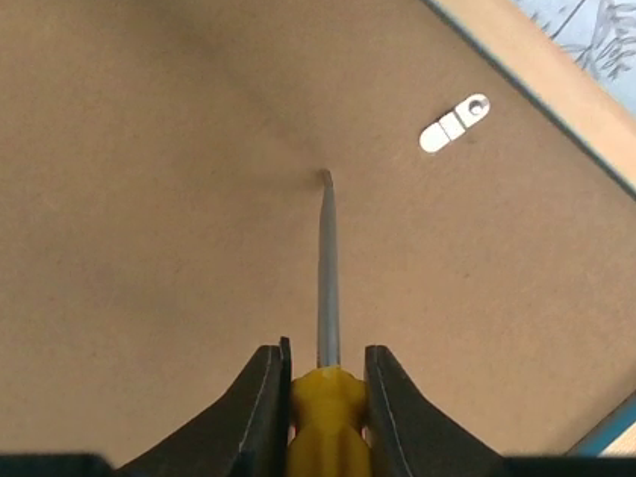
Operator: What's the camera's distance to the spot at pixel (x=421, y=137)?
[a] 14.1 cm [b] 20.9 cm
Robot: b
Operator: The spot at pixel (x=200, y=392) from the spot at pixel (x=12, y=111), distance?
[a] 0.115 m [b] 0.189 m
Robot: a
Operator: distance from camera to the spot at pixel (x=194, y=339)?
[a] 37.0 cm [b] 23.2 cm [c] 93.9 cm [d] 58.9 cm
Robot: b
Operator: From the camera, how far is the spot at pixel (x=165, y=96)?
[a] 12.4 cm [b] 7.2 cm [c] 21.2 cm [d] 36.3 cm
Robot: c
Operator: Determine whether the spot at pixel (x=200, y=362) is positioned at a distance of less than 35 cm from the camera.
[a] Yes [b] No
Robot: a
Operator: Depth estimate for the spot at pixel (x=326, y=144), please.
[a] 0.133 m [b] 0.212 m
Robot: b
